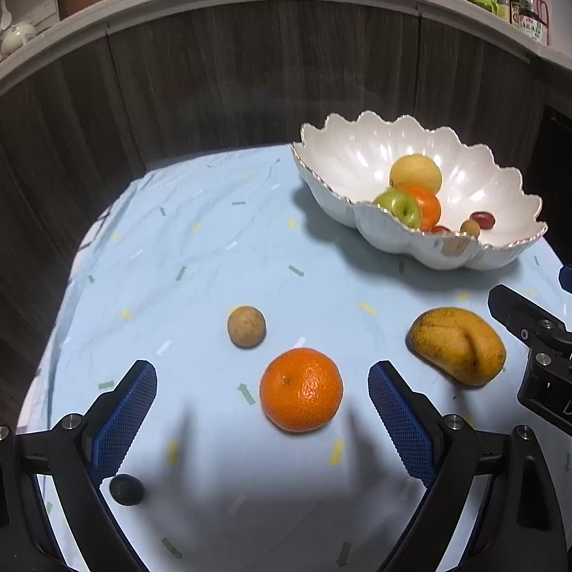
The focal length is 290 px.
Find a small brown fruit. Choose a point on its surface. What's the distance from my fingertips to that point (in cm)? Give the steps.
Where the fingertips would meet: pixel (260, 359), depth ≈ 13.1 cm
Small brown fruit: pixel (246, 325), depth ≈ 18.2 cm
Ahead = object depth − fingertip depth = 18.2 − 13.1 = 5.1 cm
Right of the fingertips ≈ -0.9 cm
Down from the fingertips ≈ -0.9 cm
Straight-line distance = √(ahead² + right² + down²) = √(5.1² + (-0.9)² + (-0.9)²) = 5.3 cm
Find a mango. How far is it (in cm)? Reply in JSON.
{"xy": [456, 347], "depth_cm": 14.7}
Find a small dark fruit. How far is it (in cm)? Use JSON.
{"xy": [126, 490], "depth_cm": 12.0}
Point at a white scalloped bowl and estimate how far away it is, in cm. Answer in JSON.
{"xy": [386, 238], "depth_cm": 19.3}
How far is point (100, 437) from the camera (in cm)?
6.3
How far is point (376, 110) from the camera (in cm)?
46.6
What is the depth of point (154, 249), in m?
0.265
